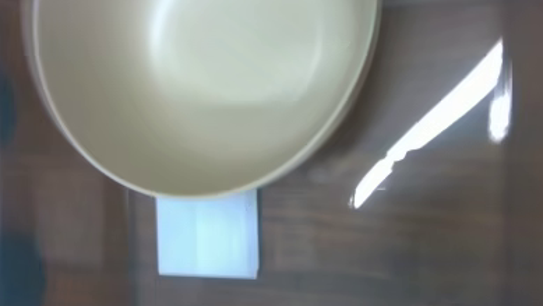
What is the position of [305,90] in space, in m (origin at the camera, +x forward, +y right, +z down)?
(0.269, 0.020, -0.037)

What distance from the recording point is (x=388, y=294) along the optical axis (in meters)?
0.266

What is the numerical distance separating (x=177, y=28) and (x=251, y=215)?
12.7 centimetres

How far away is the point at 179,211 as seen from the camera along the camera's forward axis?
31.1cm

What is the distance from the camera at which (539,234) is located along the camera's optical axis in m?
0.239

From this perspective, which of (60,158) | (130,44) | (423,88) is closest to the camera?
(423,88)

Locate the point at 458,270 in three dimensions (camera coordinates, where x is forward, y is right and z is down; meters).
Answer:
(0.253, 0.109, 0.068)

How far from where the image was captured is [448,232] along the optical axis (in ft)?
0.838

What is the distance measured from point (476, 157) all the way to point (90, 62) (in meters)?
0.226

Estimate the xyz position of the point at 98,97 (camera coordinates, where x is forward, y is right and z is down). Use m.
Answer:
(0.262, -0.096, -0.031)

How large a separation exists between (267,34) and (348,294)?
0.167 meters

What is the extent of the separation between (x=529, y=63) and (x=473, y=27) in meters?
0.037

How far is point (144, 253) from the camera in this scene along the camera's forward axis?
32.5 centimetres

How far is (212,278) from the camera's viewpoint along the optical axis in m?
0.306

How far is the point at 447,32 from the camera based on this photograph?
25.9 centimetres

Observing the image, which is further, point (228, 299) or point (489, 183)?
point (228, 299)

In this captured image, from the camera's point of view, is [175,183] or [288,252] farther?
[288,252]

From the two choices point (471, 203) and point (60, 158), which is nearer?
point (471, 203)

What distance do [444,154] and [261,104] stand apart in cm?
11.2

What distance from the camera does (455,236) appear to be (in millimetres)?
254

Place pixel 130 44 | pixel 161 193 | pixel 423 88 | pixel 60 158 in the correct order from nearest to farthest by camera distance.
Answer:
1. pixel 161 193
2. pixel 423 88
3. pixel 130 44
4. pixel 60 158

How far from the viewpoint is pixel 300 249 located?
0.285 metres

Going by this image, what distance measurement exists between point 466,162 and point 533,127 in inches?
1.59
